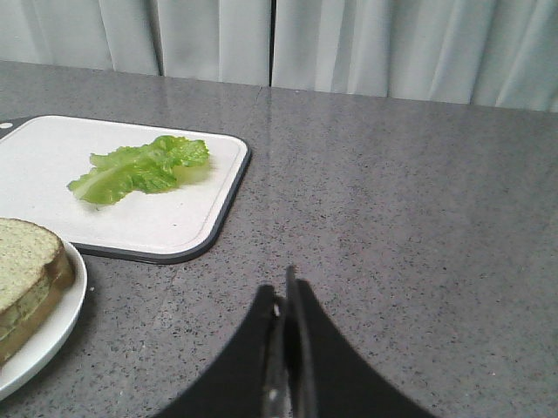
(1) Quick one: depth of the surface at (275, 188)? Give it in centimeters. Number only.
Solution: 48.9
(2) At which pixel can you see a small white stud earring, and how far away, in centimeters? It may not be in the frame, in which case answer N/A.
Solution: N/A
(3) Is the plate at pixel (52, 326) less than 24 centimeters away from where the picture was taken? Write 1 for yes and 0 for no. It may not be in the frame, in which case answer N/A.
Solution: 0
